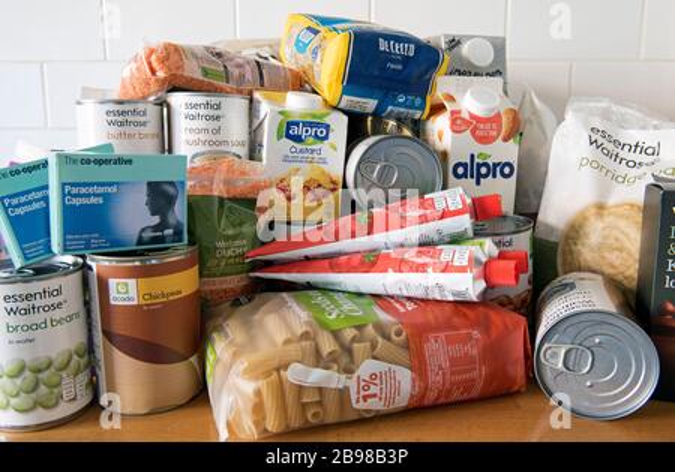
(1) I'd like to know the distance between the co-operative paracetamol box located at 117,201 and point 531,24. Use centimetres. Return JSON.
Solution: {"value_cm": 52.9}
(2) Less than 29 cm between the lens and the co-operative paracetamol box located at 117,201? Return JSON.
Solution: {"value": false}
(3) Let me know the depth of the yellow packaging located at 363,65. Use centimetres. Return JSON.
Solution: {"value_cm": 69.8}
